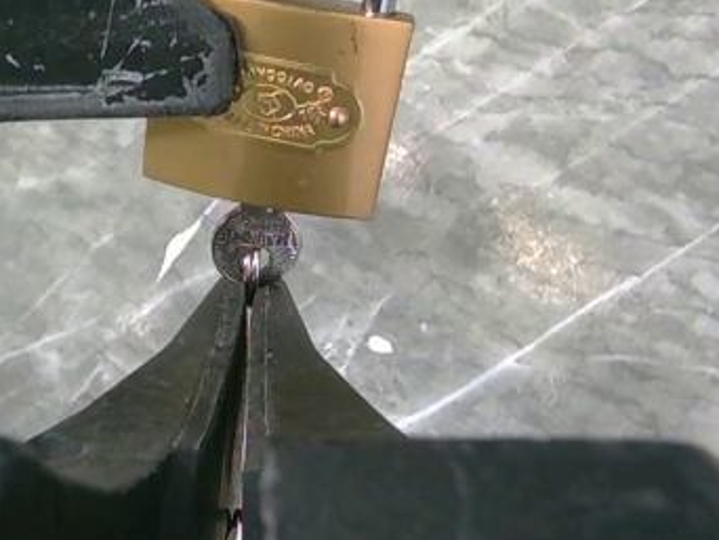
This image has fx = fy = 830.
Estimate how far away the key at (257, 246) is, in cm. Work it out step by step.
True size ≈ 1.6 cm
Edge pixels: (211, 246), (299, 246)
Size in the image = 299 - 211 = 88 px
Distance = focal length * true size / size in the image = 830 * 1.6 / 88 = 15.1 cm
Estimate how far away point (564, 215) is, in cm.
25.6
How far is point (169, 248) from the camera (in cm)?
31.2
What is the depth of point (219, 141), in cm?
12.2
